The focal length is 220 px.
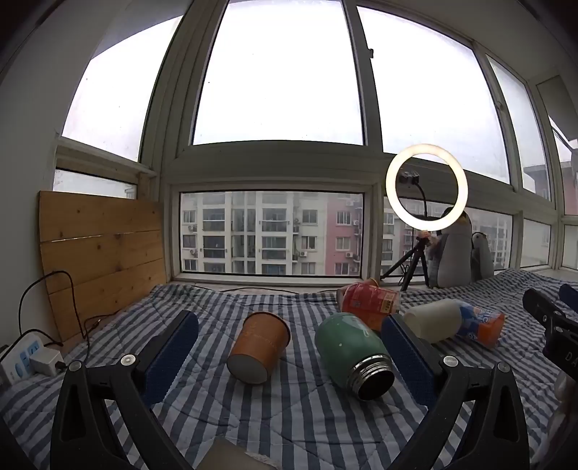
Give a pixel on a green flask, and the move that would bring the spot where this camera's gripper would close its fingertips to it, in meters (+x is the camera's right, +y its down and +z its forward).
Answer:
(352, 353), offset (0.070, 0.085, 0.093)

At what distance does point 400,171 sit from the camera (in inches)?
24.18

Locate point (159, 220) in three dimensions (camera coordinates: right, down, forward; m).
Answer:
(-0.439, -0.087, 0.654)

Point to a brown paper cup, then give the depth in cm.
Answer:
(259, 346), 24.8 cm

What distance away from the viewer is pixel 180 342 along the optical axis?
86 mm

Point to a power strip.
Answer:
[22, 356]

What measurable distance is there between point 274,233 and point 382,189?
1.285 feet

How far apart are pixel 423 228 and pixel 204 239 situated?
2.390ft

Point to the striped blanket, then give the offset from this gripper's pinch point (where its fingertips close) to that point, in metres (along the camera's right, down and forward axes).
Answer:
(289, 416), offset (-0.001, 0.146, 0.056)

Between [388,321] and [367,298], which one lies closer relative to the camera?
[388,321]

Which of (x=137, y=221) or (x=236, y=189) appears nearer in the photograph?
(x=137, y=221)

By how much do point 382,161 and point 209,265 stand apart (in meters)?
0.703

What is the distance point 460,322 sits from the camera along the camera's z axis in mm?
296

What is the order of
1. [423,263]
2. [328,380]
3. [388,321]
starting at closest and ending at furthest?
[388,321], [328,380], [423,263]

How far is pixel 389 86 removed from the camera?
0.667 metres

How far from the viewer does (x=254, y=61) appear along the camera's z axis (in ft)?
2.097

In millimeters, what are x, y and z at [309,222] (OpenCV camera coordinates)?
(63, -80, 747)

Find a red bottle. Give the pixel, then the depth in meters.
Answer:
(370, 302), 0.373 meters

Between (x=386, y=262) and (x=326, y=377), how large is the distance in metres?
0.579

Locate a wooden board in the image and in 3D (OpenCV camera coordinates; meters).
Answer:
[101,253], at (-0.435, 0.017, 0.376)

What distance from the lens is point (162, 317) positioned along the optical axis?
1.319 feet

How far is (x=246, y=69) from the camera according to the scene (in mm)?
643

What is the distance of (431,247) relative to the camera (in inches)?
26.68
